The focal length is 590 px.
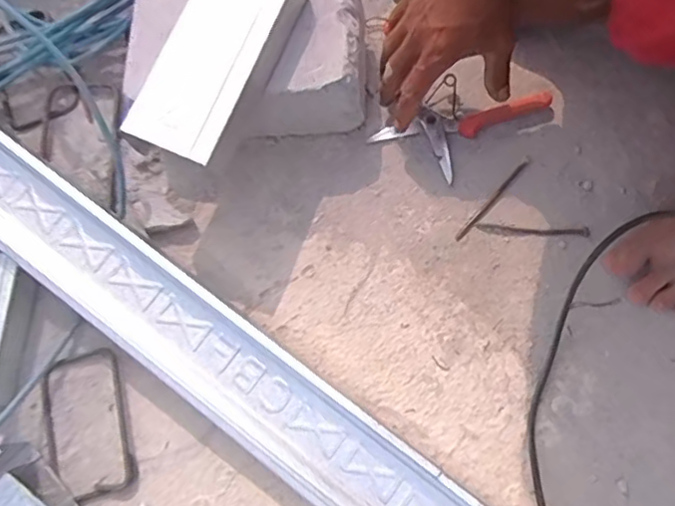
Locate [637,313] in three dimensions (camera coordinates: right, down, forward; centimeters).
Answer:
(25.9, 5.2, 47.5)

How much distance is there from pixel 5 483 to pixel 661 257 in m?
0.551

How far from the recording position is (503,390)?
18.94 inches

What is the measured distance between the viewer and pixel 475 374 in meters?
0.489

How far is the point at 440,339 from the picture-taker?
502 millimetres

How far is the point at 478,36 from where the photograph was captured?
457mm

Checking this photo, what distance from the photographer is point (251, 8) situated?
1.593 ft

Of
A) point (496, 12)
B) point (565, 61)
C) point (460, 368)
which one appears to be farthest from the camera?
point (565, 61)

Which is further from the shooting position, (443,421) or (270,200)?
(270,200)

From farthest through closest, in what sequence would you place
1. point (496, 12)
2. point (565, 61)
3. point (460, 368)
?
point (565, 61) → point (460, 368) → point (496, 12)

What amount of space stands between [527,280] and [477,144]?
0.445 feet

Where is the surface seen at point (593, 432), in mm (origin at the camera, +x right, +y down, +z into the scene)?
(213, 149, 461)

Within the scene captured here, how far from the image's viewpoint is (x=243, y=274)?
549 mm

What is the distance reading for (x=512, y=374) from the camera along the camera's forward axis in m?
0.483

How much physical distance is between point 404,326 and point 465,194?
13.2cm

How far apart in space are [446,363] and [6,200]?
41.5 cm

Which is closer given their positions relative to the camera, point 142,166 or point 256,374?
point 256,374

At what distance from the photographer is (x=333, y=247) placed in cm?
53.6

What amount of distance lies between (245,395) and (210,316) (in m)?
0.074

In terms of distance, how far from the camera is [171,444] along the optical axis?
1.700 feet

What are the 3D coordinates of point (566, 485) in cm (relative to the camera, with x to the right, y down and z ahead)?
(18.6, 18.8, 45.2)

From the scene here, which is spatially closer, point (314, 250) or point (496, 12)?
point (496, 12)
